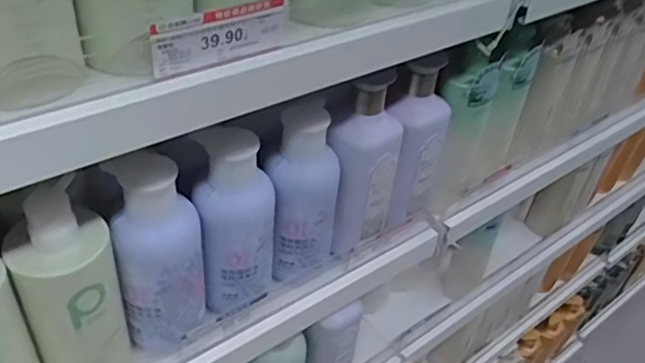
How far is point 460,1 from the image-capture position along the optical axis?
0.532 m

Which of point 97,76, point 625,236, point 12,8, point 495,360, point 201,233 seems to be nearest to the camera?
point 12,8

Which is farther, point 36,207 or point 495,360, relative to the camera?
point 495,360

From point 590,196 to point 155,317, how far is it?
1026 millimetres

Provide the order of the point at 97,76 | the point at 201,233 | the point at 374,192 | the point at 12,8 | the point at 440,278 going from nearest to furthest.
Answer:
1. the point at 12,8
2. the point at 97,76
3. the point at 201,233
4. the point at 374,192
5. the point at 440,278

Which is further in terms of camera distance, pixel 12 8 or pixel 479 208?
pixel 479 208

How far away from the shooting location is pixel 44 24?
1.091ft

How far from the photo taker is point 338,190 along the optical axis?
61.5 cm

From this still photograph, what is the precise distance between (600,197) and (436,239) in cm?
72.7

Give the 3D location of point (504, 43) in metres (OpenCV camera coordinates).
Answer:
(0.196, -0.149, 0.643)

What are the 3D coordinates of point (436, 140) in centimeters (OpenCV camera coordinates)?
(12.6, -4.6, 66.3)

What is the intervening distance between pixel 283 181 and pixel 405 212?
0.653 ft

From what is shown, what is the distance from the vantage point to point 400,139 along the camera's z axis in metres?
0.620

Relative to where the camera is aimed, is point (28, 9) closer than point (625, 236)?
Yes

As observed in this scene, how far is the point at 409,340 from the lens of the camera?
38.03 inches

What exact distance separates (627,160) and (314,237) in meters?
0.983

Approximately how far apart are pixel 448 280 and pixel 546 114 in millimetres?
377

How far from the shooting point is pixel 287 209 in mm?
597

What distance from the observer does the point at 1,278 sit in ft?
1.466

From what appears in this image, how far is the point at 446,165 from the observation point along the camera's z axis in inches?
28.24

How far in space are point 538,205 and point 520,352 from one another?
0.451 m

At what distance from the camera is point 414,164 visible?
68.3 centimetres

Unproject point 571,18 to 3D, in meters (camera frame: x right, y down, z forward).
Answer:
(0.303, -0.199, 0.727)
